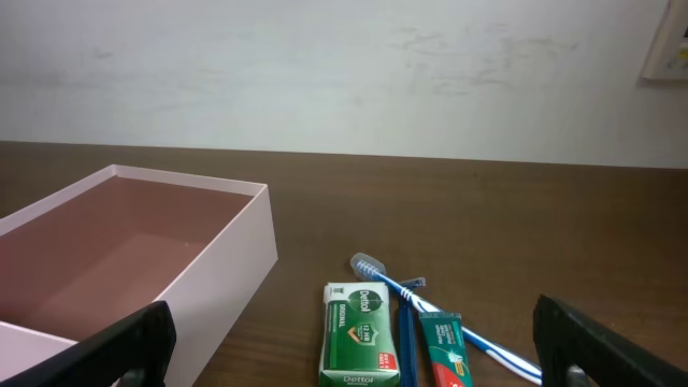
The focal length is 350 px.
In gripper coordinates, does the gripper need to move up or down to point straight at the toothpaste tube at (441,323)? Down
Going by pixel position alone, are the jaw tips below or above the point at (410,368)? Above
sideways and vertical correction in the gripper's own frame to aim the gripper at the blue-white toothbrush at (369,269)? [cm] 2.6 centimetres right, 13.4 centimetres down
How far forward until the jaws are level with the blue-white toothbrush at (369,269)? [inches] 7.9 inches
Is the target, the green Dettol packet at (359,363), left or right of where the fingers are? Right
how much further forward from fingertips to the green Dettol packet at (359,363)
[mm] 95 millimetres
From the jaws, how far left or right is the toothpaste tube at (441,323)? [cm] 8.0 centimetres right
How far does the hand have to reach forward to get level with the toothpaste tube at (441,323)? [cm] 14.0 centimetres
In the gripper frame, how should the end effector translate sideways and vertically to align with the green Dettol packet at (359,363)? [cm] 1.2 centimetres right, 13.4 centimetres down
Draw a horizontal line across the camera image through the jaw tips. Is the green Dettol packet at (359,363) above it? No
